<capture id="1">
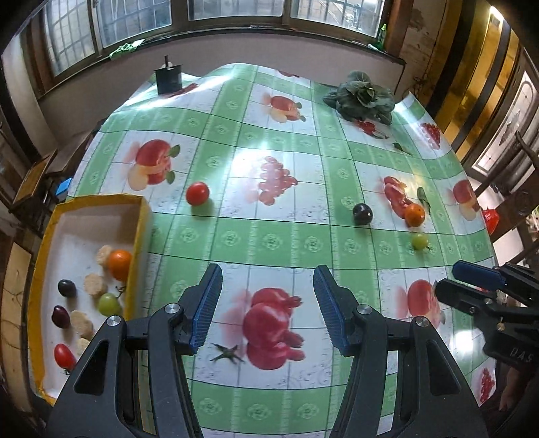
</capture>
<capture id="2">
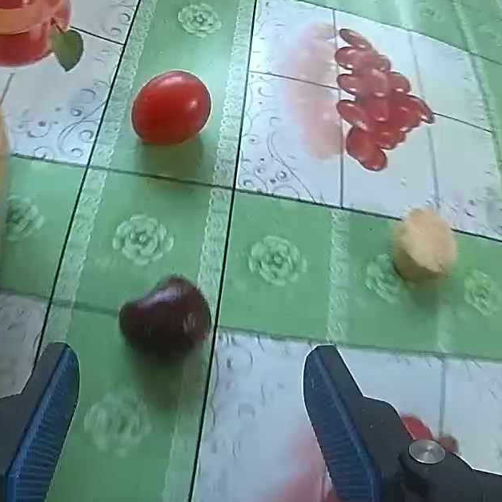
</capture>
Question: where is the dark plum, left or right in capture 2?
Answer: left

